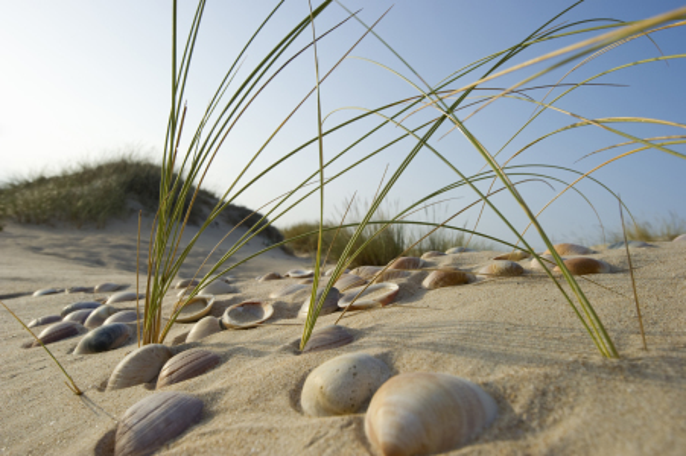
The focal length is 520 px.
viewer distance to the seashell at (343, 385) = 22 centimetres.
